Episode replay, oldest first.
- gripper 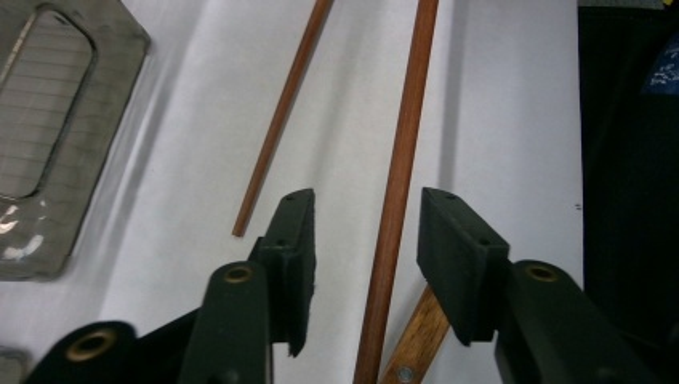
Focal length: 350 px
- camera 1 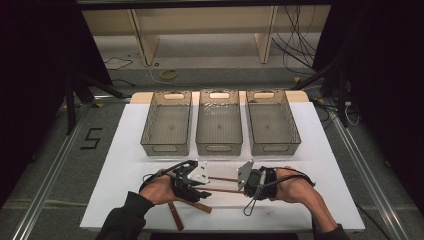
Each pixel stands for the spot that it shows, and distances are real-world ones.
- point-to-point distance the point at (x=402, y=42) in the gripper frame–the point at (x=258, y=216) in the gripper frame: 12 centimeters
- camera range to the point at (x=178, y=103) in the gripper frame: 20 centimeters
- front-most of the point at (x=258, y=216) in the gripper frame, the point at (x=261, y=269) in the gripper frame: the point at (x=261, y=269) in the gripper frame
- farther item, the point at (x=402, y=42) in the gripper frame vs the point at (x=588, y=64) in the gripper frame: the point at (x=588, y=64) in the gripper frame
